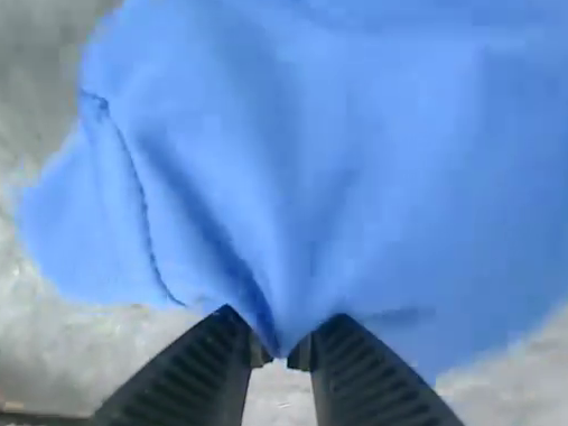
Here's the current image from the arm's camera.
Q: quick check: the point at column 552, row 374 or the point at column 165, row 370 closer to cam?
A: the point at column 165, row 370
Q: Tell me the distance between the point at column 499, row 390 and the point at column 0, row 368. [centimeters]
A: 24.9 cm
Q: Is the point at column 5, row 77 nearer to the camera than the point at column 459, row 410, or the other way round?
A: the point at column 5, row 77
Q: So how far away from us is the point at column 280, row 336 in this picture (centimeters)?
A: 13.1 cm
Q: For the log: distance between the point at column 552, row 374 and the point at column 165, row 370 (centimeters)?
A: 22.2 cm
